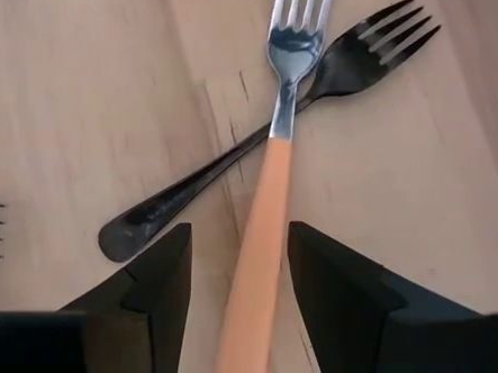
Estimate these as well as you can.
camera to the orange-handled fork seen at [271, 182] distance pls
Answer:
About 14.6 centimetres.
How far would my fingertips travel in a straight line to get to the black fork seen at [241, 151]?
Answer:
About 5.2 centimetres.
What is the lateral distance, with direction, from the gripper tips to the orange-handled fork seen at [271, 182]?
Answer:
1.4 centimetres right.
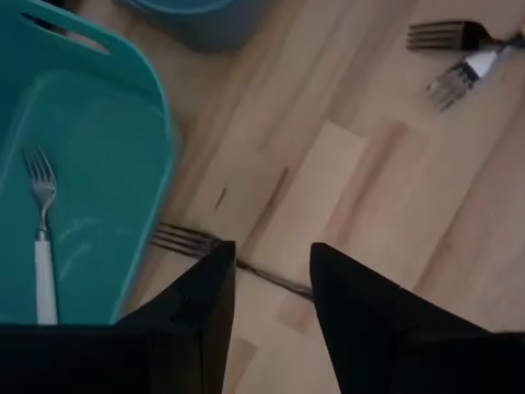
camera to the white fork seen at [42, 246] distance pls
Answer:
About 30.8 centimetres.
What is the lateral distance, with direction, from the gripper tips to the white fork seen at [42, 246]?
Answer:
19.0 centimetres left.
